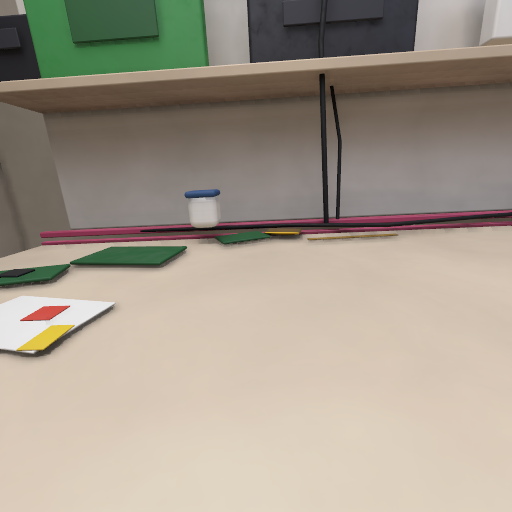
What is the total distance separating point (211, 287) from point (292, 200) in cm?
70.7

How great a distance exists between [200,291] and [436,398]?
0.33 m

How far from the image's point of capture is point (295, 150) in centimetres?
101.5

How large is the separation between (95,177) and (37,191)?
119.1 centimetres

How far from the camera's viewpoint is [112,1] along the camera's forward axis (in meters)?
0.77

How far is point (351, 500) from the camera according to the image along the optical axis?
0.482 feet

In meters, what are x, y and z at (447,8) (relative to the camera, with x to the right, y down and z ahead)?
(0.619, -0.801, 0.880)

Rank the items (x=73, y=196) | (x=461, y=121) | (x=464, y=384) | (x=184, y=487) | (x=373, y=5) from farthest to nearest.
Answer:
(x=73, y=196) > (x=461, y=121) > (x=373, y=5) > (x=464, y=384) > (x=184, y=487)

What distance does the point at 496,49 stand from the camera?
0.71m

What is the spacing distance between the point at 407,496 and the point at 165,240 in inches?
31.37

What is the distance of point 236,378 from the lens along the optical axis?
241 millimetres

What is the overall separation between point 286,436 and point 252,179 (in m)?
0.96

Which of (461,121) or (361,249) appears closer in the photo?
(361,249)

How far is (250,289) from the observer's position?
17.05 inches

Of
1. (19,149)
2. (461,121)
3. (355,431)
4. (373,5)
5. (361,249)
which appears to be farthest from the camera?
(19,149)

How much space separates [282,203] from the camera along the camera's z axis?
107.0 centimetres

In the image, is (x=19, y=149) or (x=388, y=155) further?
(x=19, y=149)

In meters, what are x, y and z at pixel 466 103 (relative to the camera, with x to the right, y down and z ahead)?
(0.737, -0.534, 0.952)

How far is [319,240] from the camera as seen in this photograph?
2.402 feet

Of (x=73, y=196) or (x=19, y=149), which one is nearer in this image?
(x=73, y=196)

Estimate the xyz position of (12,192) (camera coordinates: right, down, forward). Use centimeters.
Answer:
(-168.1, -43.8, 187.8)

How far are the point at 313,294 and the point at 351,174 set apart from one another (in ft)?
2.55

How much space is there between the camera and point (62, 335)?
12.33 inches
